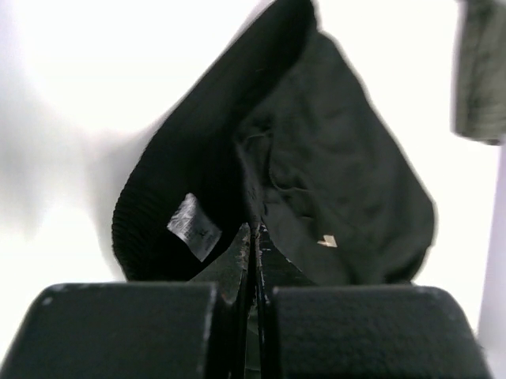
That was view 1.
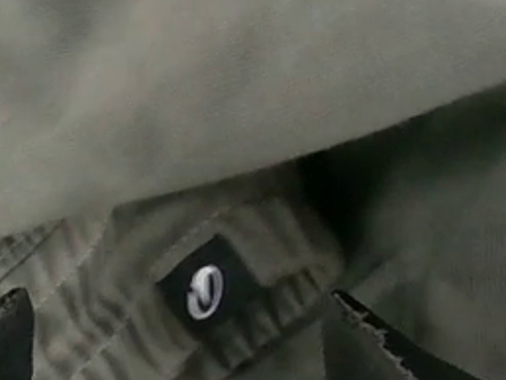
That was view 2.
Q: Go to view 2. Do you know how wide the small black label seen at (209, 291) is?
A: About 0.017 m
